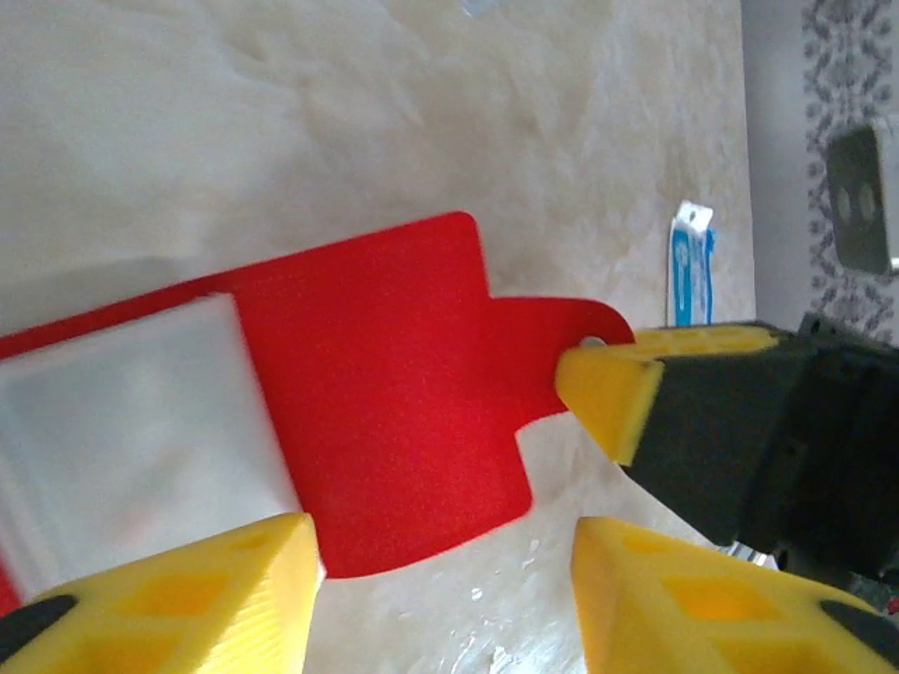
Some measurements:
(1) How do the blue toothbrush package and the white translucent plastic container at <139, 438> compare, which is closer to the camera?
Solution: the white translucent plastic container
